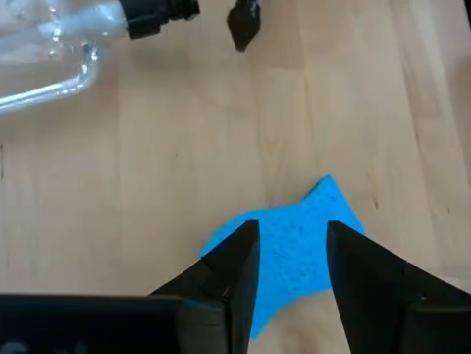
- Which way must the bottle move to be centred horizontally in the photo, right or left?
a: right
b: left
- a
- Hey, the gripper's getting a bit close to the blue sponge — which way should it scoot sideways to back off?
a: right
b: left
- b
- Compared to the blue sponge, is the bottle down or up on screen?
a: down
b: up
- b
